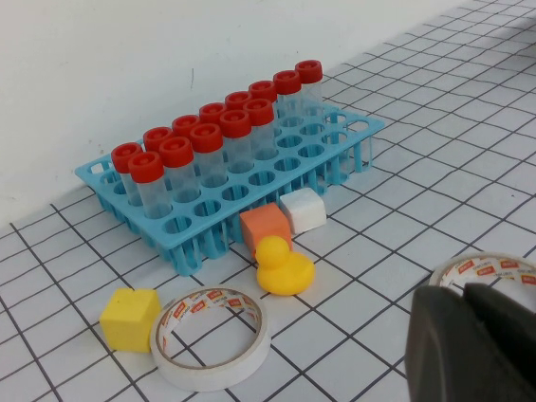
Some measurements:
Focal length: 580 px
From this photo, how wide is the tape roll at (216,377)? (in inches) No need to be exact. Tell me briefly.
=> The true width of the tape roll at (216,377) is 3 in.
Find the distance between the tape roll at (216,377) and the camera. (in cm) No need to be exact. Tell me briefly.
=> In camera coordinates, the tape roll at (216,377) has a depth of 40 cm.
